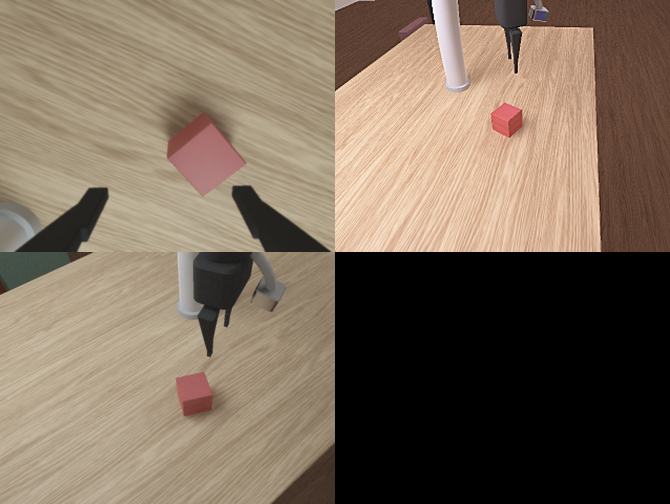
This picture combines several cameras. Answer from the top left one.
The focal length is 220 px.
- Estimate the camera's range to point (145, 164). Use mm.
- 306 millimetres
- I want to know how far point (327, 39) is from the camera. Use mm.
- 262 millimetres
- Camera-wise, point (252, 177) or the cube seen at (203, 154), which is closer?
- The cube seen at (203, 154)
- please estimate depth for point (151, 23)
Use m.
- 0.263 metres
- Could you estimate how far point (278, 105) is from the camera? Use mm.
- 282 millimetres
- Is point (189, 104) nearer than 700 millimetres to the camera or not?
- Yes
